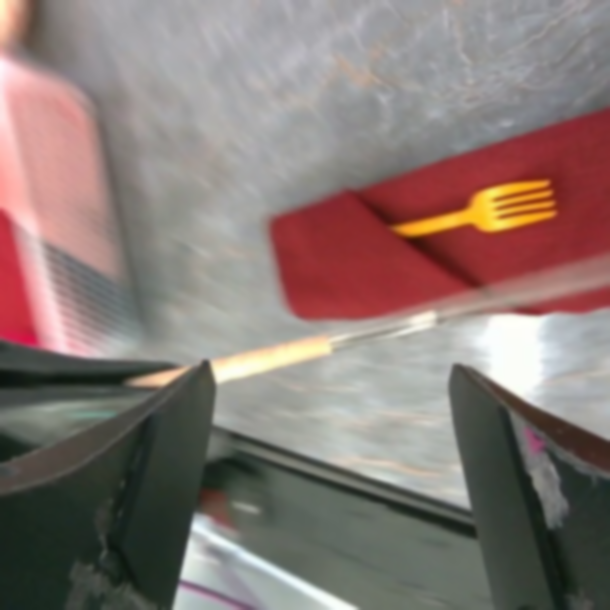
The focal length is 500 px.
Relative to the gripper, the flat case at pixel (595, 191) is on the right.
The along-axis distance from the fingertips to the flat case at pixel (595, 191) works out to 11 cm.
